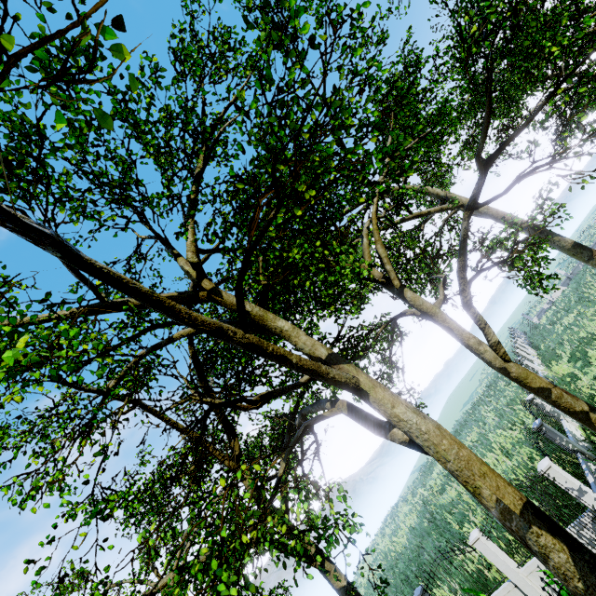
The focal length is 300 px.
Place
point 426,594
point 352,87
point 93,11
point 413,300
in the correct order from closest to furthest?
point 93,11
point 352,87
point 413,300
point 426,594

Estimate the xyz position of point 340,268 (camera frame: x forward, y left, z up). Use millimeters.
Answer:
(8039, -1143, 791)

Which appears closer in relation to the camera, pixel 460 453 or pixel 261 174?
pixel 460 453

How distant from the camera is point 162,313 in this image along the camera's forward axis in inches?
175

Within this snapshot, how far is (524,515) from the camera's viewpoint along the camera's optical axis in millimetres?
4156

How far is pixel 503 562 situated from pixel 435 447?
7.93 m

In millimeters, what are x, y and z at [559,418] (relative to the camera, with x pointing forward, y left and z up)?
(12984, -11382, -5255)

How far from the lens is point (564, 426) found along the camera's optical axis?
12406mm

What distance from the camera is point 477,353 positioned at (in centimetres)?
855

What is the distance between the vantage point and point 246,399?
5203 mm

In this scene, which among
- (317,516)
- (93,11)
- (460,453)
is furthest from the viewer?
(317,516)

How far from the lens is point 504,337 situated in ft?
223

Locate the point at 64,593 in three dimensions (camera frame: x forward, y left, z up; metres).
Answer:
(19.67, 15.40, -19.52)

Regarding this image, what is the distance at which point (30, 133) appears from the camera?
5719 millimetres

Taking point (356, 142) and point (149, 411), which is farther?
point (149, 411)

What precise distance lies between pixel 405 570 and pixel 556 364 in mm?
18207

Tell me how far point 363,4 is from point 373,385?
6269mm

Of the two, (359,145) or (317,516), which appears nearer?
(359,145)

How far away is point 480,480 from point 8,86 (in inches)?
415

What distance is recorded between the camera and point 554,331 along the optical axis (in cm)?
2791

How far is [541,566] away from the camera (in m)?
8.57

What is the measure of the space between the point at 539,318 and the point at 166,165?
1818 inches

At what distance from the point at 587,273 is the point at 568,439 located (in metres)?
30.4
